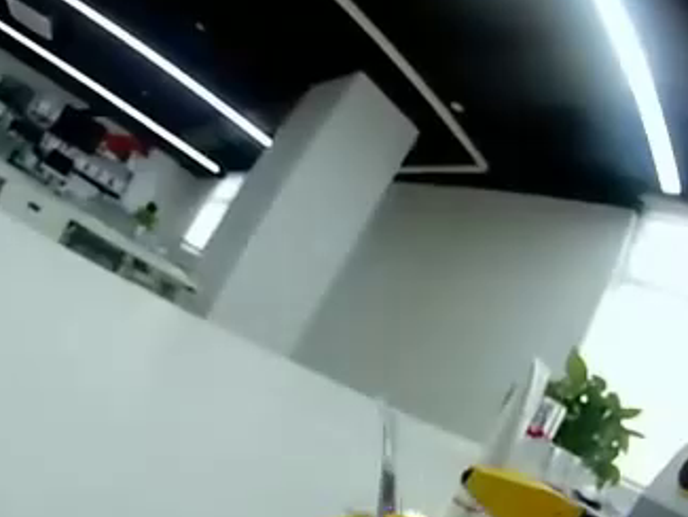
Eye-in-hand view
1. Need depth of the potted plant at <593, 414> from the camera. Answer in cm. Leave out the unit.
90.9
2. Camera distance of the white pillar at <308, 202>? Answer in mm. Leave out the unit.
2967
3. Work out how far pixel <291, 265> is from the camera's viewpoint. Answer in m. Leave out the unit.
2.960
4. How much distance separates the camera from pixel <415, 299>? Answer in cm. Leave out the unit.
350.5
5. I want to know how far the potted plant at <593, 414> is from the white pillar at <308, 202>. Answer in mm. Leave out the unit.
2340
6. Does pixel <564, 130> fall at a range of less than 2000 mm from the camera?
No
